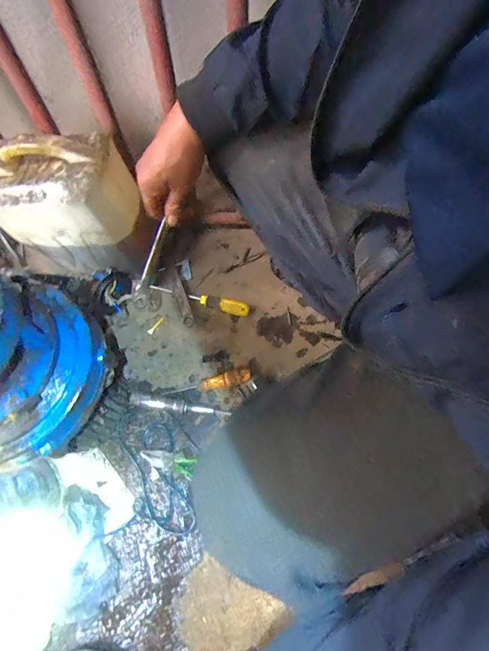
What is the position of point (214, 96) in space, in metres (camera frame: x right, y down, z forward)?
(-0.032, -0.242, 0.372)

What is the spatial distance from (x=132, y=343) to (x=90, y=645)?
0.502m

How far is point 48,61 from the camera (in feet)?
2.267

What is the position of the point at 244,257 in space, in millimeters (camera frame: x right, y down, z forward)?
(-1, -166, 867)

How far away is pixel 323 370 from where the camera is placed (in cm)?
36.8

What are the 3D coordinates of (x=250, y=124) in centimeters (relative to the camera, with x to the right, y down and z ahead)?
(0.6, -22.8, 40.0)

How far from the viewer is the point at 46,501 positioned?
652 millimetres

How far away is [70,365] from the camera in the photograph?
480 mm

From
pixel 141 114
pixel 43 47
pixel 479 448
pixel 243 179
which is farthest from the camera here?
pixel 141 114

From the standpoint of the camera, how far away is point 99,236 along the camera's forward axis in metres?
0.668

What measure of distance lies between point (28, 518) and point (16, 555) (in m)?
0.057

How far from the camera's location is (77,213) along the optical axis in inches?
23.89

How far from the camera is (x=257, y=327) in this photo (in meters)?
0.800

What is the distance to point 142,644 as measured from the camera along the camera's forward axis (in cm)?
59.3

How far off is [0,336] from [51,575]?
48.1 cm

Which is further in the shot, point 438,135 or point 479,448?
point 438,135

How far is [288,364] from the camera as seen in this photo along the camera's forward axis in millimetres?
763

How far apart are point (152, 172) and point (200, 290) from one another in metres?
0.417

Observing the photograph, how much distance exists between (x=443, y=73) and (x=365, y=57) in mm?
47

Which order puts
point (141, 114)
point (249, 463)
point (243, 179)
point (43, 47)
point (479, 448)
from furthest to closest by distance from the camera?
1. point (141, 114)
2. point (43, 47)
3. point (243, 179)
4. point (249, 463)
5. point (479, 448)

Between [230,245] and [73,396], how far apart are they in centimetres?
53.1

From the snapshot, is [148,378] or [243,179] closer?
[243,179]

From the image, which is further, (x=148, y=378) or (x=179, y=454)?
(x=148, y=378)
